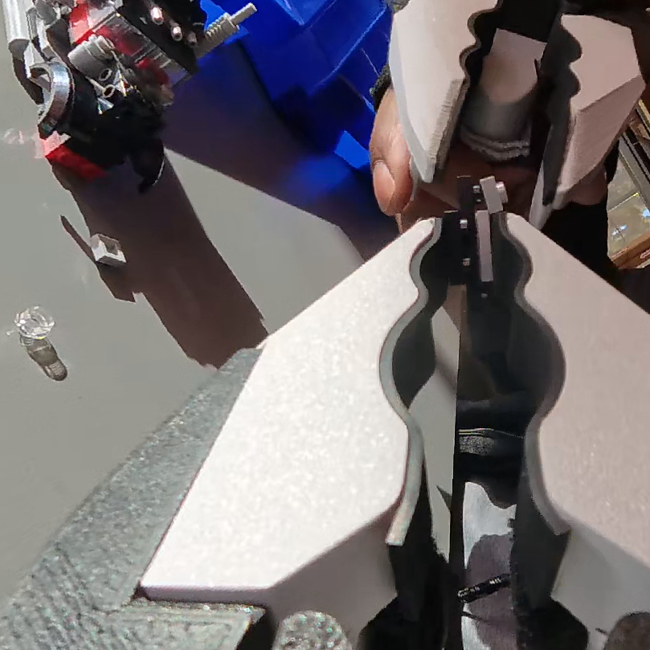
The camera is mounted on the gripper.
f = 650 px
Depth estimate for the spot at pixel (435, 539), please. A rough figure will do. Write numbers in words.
Twelve inches.

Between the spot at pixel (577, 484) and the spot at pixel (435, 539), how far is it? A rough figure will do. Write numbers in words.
Nine inches.

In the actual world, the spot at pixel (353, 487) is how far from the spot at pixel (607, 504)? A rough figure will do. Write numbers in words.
One inch.

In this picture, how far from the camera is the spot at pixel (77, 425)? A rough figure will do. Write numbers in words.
Seven inches.

